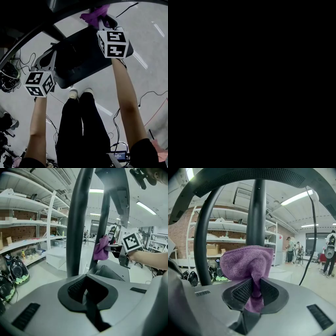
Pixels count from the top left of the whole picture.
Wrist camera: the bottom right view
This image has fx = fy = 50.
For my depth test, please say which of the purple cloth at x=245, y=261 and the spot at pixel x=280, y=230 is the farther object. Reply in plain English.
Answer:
It's the spot at pixel x=280, y=230.
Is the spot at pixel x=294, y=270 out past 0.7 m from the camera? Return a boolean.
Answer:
true
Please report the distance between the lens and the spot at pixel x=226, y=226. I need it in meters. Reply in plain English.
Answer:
Roughly 1.33 m.
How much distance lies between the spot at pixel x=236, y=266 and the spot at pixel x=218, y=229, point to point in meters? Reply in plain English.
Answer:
Around 2.07 m, point to point.
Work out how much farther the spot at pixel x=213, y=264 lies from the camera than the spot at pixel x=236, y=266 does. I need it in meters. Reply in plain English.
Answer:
Around 1.03 m deeper.
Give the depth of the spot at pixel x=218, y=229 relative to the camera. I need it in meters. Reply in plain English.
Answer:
Its depth is about 1.56 m.
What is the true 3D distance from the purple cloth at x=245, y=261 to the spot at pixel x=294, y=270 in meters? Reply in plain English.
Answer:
Approximately 2.37 m.
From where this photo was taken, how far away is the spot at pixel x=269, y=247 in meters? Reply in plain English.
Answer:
It's 2.33 m away.
